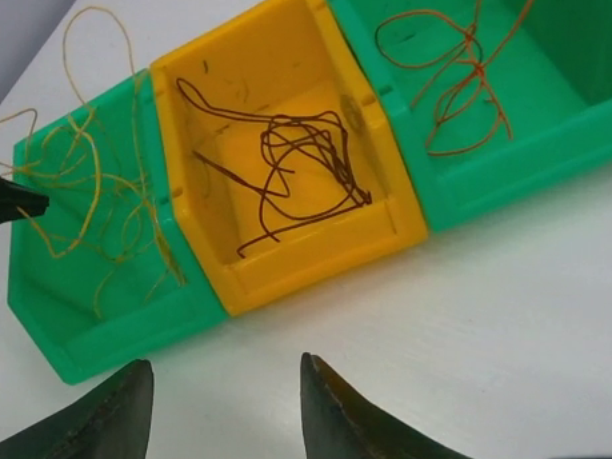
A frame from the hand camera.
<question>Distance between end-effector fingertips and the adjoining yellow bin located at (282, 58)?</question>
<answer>0.285 m</answer>
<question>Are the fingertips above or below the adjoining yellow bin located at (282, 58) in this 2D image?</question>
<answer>below</answer>
